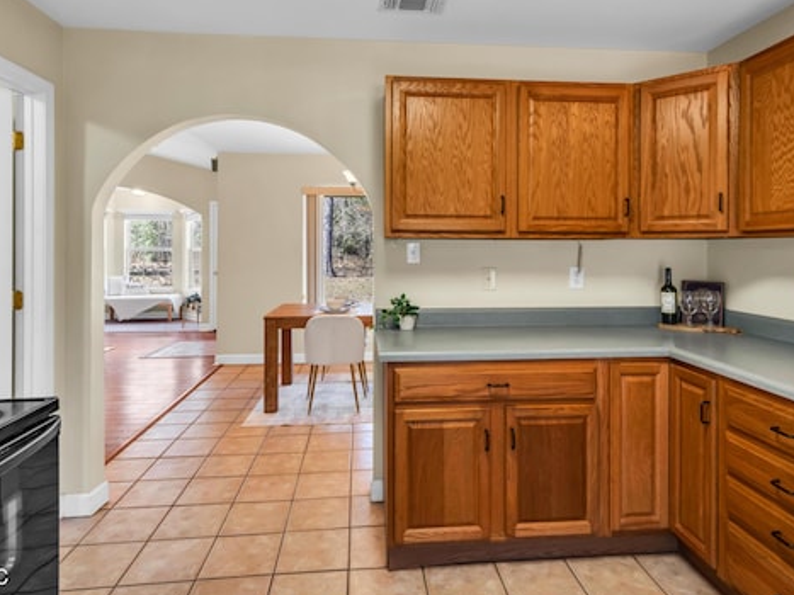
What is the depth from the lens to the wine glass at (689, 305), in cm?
273.0
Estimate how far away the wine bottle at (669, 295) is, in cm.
272.7
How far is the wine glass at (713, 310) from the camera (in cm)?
267.2
